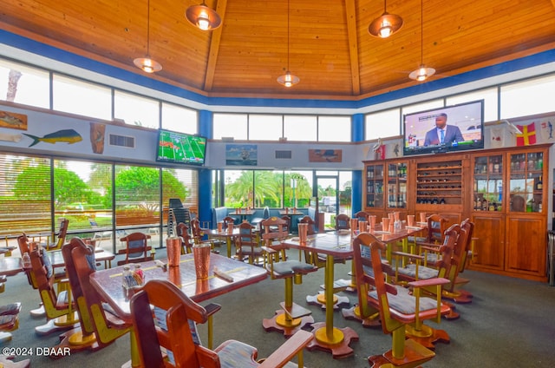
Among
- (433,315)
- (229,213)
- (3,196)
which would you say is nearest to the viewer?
(433,315)

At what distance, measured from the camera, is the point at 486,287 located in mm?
4312

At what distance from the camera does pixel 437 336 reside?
279 centimetres

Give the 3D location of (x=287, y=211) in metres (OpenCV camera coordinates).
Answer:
(0.32, 0.89, 8.70)

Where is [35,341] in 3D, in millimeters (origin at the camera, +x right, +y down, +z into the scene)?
(-2568, 1668, 2828)

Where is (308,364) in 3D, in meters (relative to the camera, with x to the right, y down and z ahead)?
(0.28, 1.62, 2.39)

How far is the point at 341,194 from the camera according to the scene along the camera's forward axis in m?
8.79

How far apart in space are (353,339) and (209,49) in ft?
22.7

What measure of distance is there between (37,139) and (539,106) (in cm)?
981

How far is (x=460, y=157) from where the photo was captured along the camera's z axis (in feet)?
18.7

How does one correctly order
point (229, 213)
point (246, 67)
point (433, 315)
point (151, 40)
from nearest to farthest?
point (433, 315)
point (151, 40)
point (246, 67)
point (229, 213)

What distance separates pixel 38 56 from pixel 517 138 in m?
9.39

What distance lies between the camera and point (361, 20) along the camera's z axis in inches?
242

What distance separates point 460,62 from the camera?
6113 mm

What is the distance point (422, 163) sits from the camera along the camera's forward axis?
247 inches

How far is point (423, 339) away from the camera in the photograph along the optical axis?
8.97 feet

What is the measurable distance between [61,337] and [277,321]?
92.1 inches

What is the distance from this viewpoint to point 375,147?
752 centimetres

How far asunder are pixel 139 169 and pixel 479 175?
7.90m

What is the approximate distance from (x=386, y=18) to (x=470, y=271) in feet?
16.0

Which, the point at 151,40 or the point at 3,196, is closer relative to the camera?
the point at 3,196

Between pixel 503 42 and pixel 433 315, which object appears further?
pixel 503 42

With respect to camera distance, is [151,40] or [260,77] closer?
[151,40]
